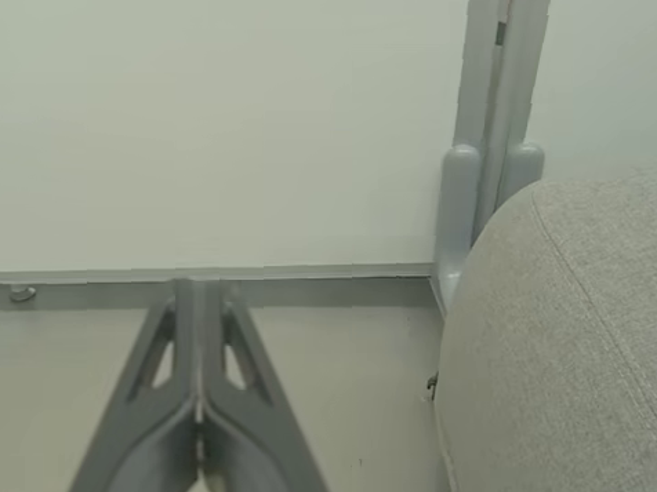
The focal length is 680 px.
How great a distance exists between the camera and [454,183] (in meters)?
0.781

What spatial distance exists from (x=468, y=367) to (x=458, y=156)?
330 millimetres

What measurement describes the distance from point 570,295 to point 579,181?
11.6cm

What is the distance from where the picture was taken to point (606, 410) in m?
0.342

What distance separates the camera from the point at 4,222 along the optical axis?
77.4 centimetres

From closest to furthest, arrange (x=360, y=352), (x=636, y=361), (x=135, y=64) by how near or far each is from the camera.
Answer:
(x=636, y=361) → (x=135, y=64) → (x=360, y=352)

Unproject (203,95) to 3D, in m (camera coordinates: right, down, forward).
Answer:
(-0.132, -0.162, 0.716)

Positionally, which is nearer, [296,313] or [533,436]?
[533,436]

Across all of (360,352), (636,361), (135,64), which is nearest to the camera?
(636,361)

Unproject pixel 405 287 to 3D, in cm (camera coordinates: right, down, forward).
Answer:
(9.5, 5.3, 91.2)

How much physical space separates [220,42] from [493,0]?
0.878 ft

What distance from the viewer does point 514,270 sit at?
1.510 ft

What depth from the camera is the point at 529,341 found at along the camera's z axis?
16.19 inches

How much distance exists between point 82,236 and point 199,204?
15.4cm

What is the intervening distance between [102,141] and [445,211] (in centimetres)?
39.2

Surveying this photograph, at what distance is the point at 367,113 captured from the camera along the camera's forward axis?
746mm

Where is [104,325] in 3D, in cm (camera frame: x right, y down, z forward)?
(-28.6, 10.5, 83.8)

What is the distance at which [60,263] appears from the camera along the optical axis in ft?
2.656

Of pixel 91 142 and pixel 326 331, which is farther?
pixel 326 331

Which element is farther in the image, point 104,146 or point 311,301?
point 311,301

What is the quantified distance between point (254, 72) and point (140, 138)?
147mm

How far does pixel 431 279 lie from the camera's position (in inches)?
33.51

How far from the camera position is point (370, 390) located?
759mm
